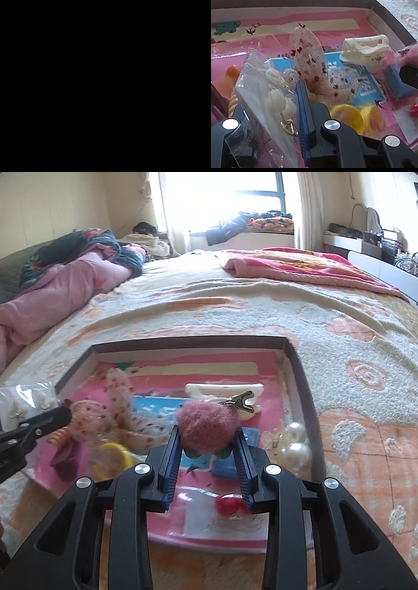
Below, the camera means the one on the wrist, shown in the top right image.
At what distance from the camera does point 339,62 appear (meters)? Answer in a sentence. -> The camera is separated from point 339,62 by 0.236 m.
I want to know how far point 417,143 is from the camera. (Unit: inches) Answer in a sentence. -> The depth of point 417,143 is 7.5 in.
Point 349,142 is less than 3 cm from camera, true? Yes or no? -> no
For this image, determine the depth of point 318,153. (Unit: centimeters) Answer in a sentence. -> In camera coordinates, point 318,153 has a depth of 7.6 cm.
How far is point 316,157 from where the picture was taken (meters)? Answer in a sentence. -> In camera coordinates, point 316,157 has a depth of 0.075 m.
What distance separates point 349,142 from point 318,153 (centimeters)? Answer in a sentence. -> Taking depth into account, point 349,142 and point 318,153 are 1.3 cm apart.
